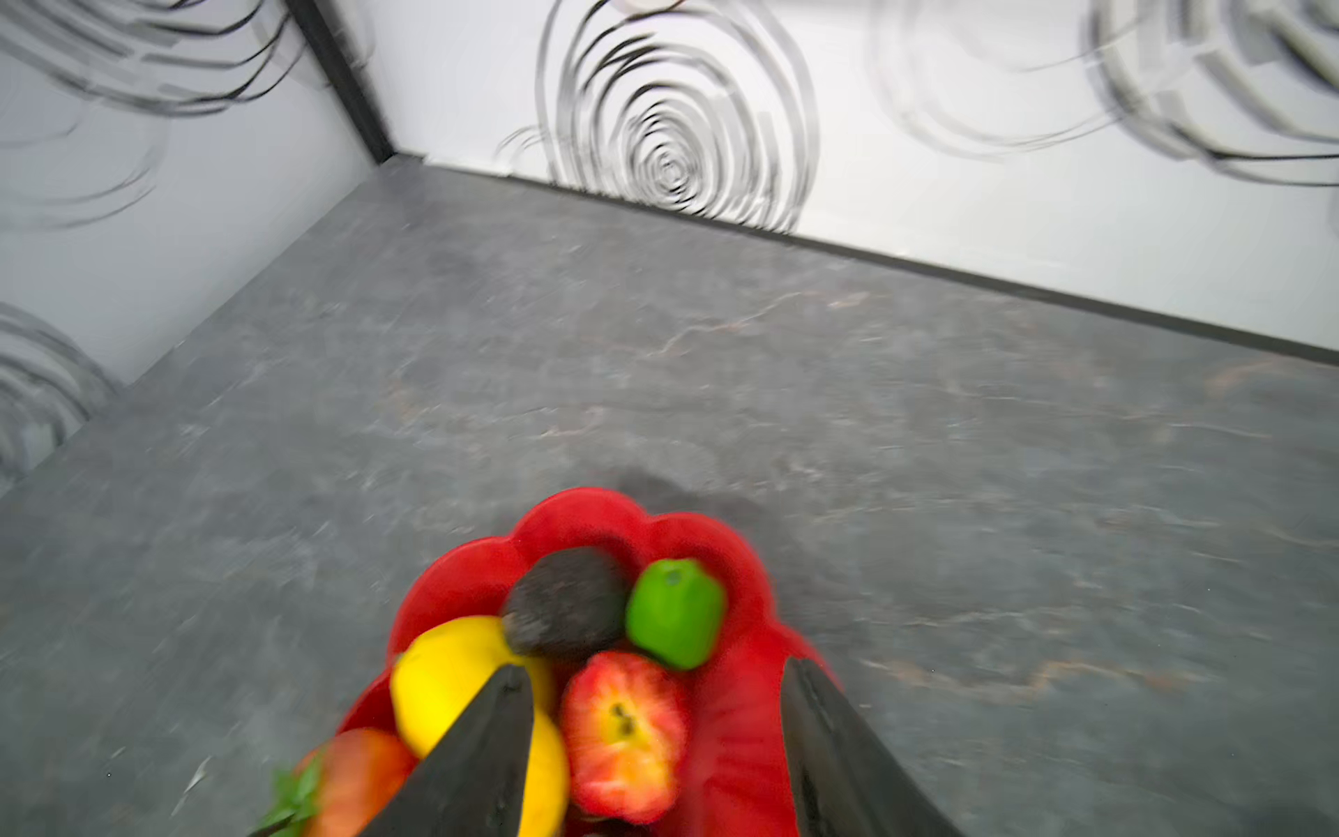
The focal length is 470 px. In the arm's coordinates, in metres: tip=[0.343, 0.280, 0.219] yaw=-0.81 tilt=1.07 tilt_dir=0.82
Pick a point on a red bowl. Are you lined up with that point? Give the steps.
Red bowl: at (736, 780)
Where the gripper would land if lowered straight down: (683, 725)
Gap right in the image ≈ 0.025 m
Gap up in the image ≈ -0.020 m
Image right, in the arm's axes = (cos(yaw), sin(yaw)) = (cos(-0.81), sin(-0.81)) = (0.689, -0.724)
Image up, in the arm's axes = (-sin(yaw), cos(yaw)) = (0.724, 0.689)
Move = gap right · image right + gap up · image up = 0.025 · (0.689, -0.724) + (-0.020) · (0.724, 0.689) = (0.003, -0.032) m
New position = tip + move = (0.343, 0.280) + (0.003, -0.032) = (0.346, 0.248) m
Length of the move = √(0.003² + (-0.032)²) = 0.032 m
Lined up (within 0.02 m)? 0.032 ≥ 0.02, so no
